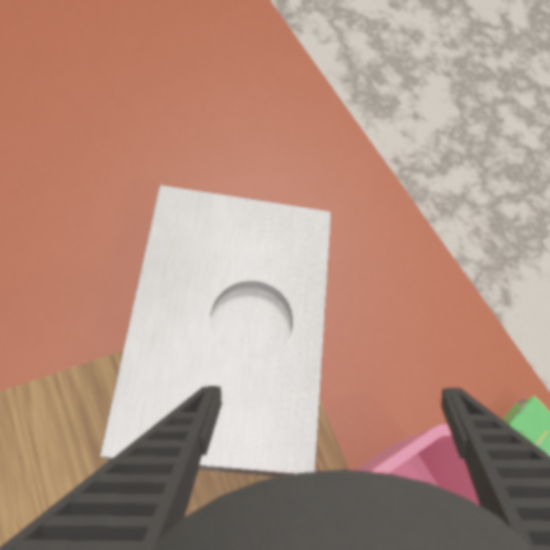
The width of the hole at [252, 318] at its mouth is 5.4 cm.
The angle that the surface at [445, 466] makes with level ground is 90°.
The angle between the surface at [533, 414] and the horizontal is 1°.
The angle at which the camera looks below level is 65°.
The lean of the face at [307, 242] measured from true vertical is 90°.
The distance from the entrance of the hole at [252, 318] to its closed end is 1.3 cm.
